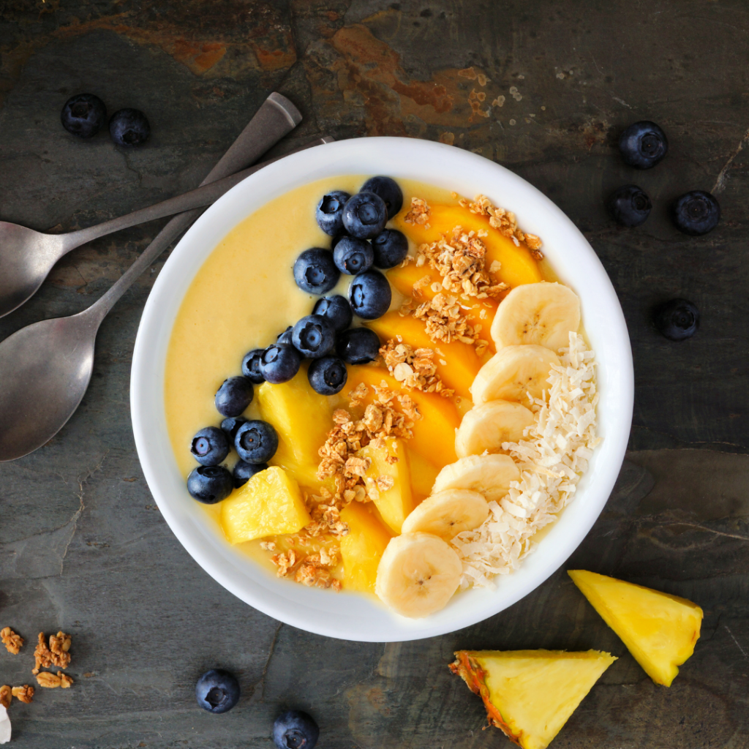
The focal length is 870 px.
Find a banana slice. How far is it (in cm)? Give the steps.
Pixel: (513, 374)
Endpoints: (471, 393), (556, 355)
Span in the image = √((556 - 471)² + (393 - 355)²) = 93 px
True span ≈ 3.0 cm
Distance from the camera = focal length · true span / span in the image = 870 · 3.0 / 93 = 28.1 cm
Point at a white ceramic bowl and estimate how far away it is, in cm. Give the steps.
Pixel: (441, 175)
Endpoints: (220, 584), (538, 194)
Span in the image = √((538 - 220)² + (584 - 194)²) = 503 px
True span ≈ 16.4 cm
Distance from the camera = focal length · true span / span in the image = 870 · 16.4 / 503 = 28.4 cm
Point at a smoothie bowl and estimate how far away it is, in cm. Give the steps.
Pixel: (382, 388)
Endpoints: (236, 595), (528, 186)
Span in the image = √((528 - 236)² + (595 - 186)²) = 503 px
True span ≈ 16.4 cm
Distance from the camera = focal length · true span / span in the image = 870 · 16.4 / 503 = 28.4 cm
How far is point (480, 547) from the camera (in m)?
0.284
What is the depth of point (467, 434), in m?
0.277
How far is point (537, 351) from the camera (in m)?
0.281
